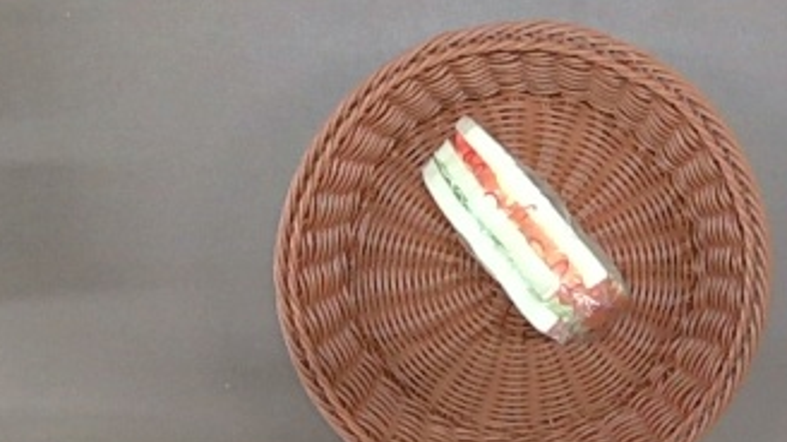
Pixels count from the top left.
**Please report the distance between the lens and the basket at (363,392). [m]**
It's 0.589 m away.

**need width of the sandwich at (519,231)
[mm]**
52 mm

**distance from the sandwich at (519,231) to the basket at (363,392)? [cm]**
Straight line: 15.8 cm.

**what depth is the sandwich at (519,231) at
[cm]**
Somewhere near 50.4 cm.

